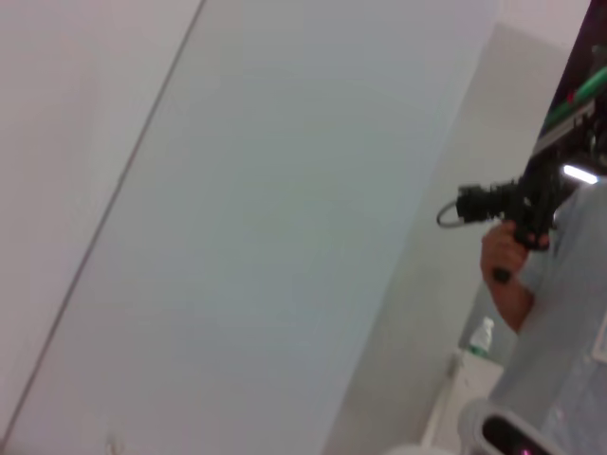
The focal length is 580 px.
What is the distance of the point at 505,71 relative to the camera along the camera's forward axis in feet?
5.49

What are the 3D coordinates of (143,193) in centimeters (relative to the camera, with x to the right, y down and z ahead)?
(-19.6, -4.7, 74.2)

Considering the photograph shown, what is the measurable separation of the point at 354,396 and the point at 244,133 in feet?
3.49

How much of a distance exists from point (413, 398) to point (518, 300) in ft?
2.48

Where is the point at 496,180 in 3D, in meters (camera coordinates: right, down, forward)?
(0.575, -0.144, 1.677)

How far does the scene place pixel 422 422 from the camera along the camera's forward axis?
1649 mm

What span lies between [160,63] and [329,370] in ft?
1.47

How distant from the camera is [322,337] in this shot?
0.77 m

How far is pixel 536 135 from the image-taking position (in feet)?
5.55

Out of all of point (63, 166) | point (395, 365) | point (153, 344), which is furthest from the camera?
point (395, 365)

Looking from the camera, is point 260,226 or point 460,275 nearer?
point 260,226

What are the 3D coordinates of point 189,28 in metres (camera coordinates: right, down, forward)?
(-0.137, -0.257, 0.741)

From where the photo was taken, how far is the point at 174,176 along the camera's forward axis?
2.444 ft

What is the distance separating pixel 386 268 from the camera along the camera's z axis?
2.547ft

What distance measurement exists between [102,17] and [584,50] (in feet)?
12.53

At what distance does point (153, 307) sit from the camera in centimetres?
74.4

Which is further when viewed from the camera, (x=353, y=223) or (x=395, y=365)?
(x=395, y=365)

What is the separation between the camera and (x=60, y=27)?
50.6 centimetres

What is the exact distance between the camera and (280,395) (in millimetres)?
762

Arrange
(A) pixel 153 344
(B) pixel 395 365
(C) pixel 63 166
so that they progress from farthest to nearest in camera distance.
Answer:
(B) pixel 395 365
(A) pixel 153 344
(C) pixel 63 166

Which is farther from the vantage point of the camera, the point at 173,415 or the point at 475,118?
the point at 475,118

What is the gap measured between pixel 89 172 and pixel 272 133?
0.23 metres

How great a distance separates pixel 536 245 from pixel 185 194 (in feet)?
1.84
